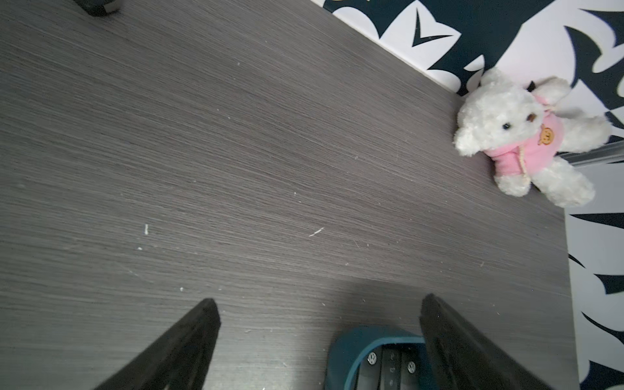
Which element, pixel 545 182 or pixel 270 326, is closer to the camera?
pixel 270 326

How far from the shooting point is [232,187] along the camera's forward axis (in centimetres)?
26.3

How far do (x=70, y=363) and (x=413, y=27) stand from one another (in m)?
0.61

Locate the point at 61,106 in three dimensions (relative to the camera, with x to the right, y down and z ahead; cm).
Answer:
(-25.2, -7.6, 21.4)

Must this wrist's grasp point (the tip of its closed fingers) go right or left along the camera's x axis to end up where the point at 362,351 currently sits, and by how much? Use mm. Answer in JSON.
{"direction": "right", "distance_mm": 47}

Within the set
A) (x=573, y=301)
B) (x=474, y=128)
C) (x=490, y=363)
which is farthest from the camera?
(x=573, y=301)

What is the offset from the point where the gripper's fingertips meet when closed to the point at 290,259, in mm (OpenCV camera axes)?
(-33, 34, 180)

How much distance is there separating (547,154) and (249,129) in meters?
0.56

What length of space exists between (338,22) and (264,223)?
0.35 m

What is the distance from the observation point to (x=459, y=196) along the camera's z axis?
42.1cm

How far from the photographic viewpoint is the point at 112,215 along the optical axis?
21.5cm

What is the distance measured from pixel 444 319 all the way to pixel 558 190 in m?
0.58

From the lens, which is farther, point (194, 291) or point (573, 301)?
point (573, 301)

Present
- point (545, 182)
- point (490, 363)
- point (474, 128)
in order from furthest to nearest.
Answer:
point (545, 182), point (474, 128), point (490, 363)

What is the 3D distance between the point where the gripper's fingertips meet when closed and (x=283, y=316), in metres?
0.19

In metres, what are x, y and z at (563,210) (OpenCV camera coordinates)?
(0.655, 0.055, 0.576)

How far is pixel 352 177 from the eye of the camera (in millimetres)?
333

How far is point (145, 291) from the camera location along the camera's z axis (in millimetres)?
215

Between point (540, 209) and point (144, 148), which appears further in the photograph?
point (540, 209)

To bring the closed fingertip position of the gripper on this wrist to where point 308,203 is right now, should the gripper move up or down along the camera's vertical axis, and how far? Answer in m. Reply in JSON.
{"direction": "up", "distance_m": 0.031}

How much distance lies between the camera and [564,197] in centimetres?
44.6

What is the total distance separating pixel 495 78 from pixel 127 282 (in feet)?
2.04

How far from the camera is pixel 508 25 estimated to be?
1.235ft

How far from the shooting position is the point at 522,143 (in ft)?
1.35

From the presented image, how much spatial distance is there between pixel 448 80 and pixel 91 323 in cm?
67.1

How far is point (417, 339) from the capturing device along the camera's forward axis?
0.25 m

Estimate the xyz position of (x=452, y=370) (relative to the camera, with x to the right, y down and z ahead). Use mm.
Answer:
(49, 62, 79)
